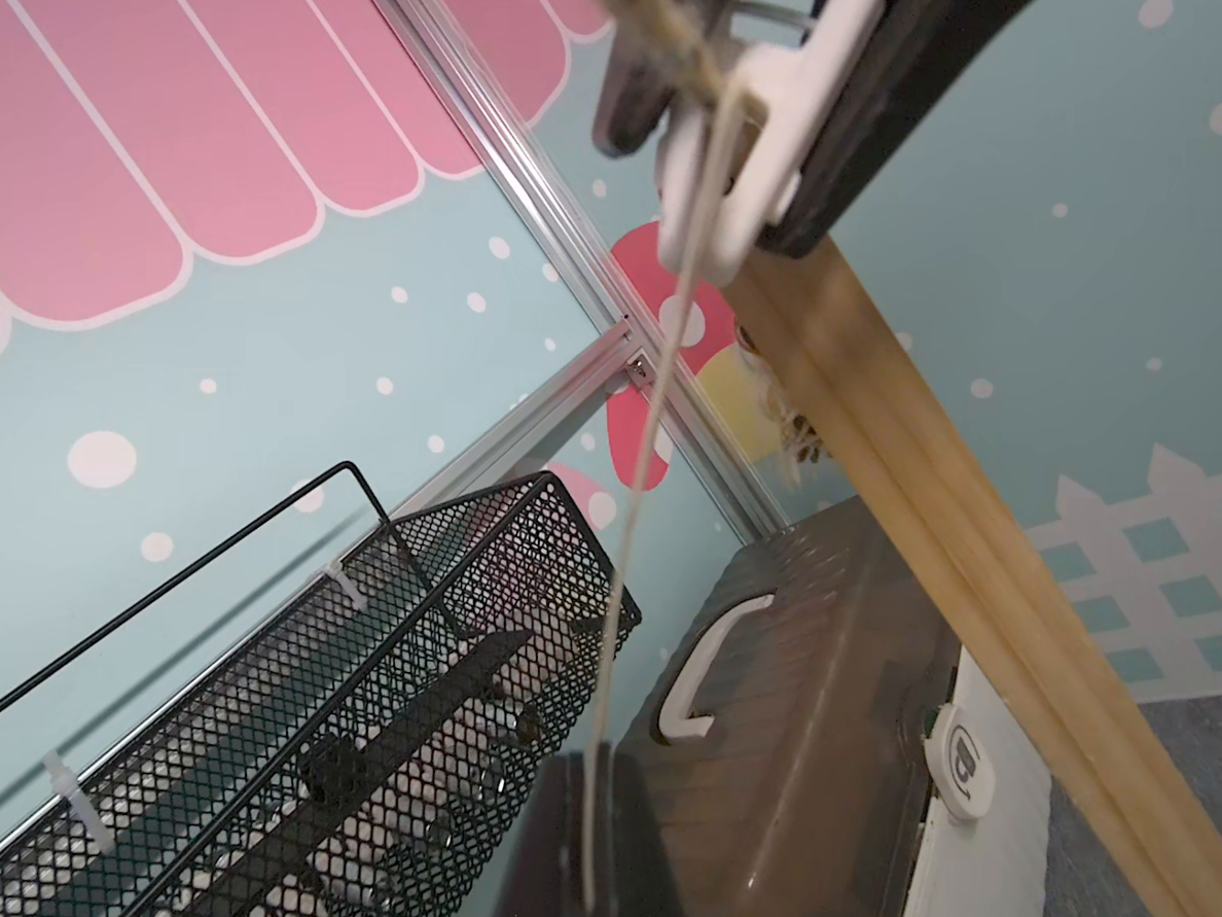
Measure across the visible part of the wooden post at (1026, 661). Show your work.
Physical size ~ 2.7 cm
Edges: (993, 683), (1082, 625)
Apparent size = sqrt((1082 - 993)**2 + (683 - 625)**2) = 106 px
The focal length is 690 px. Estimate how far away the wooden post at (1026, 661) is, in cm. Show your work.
Distance = focal length * physical size / apparent size = 690 * 2.7 / 106 = 17.6 cm
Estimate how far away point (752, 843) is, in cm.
32.3
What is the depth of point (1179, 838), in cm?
19.5
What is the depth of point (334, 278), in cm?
50.5
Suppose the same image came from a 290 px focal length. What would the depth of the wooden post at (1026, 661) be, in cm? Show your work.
Distance = focal length * physical size / apparent size = 290 * 2.7 / 106 = 7.4 cm
